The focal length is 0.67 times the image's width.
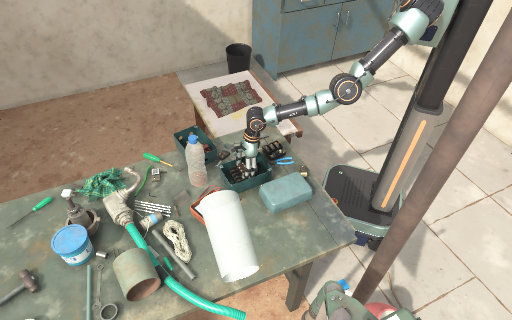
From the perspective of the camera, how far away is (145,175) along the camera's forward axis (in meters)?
1.400

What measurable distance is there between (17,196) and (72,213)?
1.456 metres

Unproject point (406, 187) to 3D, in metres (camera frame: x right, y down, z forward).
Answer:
(1.048, 0.191, 2.401)

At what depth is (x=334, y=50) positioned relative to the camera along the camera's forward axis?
3.309 meters

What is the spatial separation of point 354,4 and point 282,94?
100.6cm

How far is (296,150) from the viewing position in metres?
2.627

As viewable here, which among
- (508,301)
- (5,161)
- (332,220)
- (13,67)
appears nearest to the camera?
(332,220)

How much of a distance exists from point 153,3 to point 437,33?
2.366m

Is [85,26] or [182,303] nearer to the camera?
[182,303]

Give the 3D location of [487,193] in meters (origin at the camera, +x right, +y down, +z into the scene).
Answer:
(1.600, 0.231, 2.384)

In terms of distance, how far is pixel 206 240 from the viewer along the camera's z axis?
1.212 meters

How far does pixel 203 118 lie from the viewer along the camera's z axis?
2.086m

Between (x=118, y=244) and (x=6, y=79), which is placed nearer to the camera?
(x=118, y=244)

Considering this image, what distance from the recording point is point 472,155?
264.2 cm

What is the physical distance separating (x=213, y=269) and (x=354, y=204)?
1.099 m

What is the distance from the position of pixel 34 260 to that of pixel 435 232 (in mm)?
2115

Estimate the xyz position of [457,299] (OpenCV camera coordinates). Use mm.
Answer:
(1088, 753, 1862)

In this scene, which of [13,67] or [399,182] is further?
[13,67]

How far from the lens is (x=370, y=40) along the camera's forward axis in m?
3.433

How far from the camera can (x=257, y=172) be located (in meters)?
1.372

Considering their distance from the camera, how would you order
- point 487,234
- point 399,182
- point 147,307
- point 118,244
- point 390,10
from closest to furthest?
point 147,307 → point 118,244 → point 399,182 → point 487,234 → point 390,10

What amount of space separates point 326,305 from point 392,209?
55.42 inches

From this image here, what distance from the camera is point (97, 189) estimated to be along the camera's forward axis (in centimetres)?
132.4
